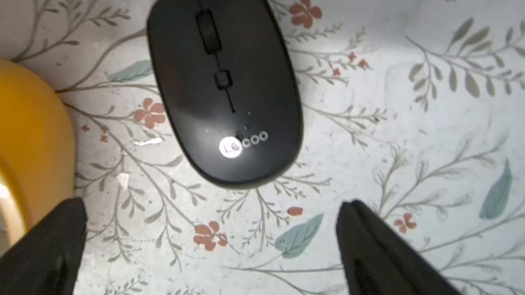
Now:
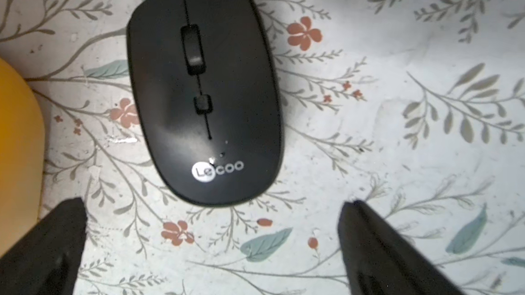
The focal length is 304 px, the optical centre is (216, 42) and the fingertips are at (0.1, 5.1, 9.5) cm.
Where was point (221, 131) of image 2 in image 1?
[242, 103]
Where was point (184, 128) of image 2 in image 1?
[208, 107]
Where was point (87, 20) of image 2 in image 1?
[108, 27]
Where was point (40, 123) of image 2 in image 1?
[70, 135]
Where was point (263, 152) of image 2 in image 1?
[284, 118]
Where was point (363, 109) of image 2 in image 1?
[371, 78]
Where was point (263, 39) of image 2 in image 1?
[270, 16]
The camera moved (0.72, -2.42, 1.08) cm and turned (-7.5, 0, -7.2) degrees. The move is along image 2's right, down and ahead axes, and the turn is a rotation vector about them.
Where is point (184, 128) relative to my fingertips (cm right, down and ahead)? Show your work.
In image 1: (208, 107)
Lens distortion: small
Without the rotation = (208, 107) rotated by (7.5, 0, 7.2) degrees = (203, 65)
Disparity in y = 65 − 128 = -63 px
Pixels from centre = 65 − 42 = 23 px
Depth = (focal length × move down − pixels from centre × move ahead) / disparity = (304 × (-2.42) − 23 × 1.08) / (-63) = (-735.68 − 24.84) / (-63) = -760.52 / (-63) = 12.1 cm
Right of the camera ≈ -1.3 cm
Down from the camera ≈ 3.2 cm
Offset = (right, down, depth) − fingertips = (-1.3, 3.2, 12.1) − (0.1, 5.1, 9.5) = (-1.4, -1.9, 2.6) cm
Between the fingers? no
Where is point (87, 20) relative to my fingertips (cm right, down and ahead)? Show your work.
In image 1: (108, 27)
Lens distortion: small
Without the rotation = (108, 27) rotated by (7.5, 0, 7.2) degrees = (111, -27)
Disparity in y = -27 − 20 = -47 px
Pixels from centre = -27 − 42 = -69 px
Depth = (focal length × move down − pixels from centre × move ahead) / disparity = (304 × (-2.42) − (-69) × 1.08) / (-47) = (-735.68 − (-74.52)) / (-47) = -661.16 / (-47) = 14.1 cm
Right of the camera = (x − centre x) × depth / focal length = (87 − 216) × 14.1 / 304 = -6.0 cm
Down from the camera = (y − centre y) × depth / focal length = (20 − 42) × 14.1 / 304 = -1.0 cm
Offset = (right, down, depth) − fingertips = (-6.0, -1.0, 14.1) − (0.1, 5.1, 9.5) = (-6.1, -6.1, 4.6) cm
Between the fingers? no
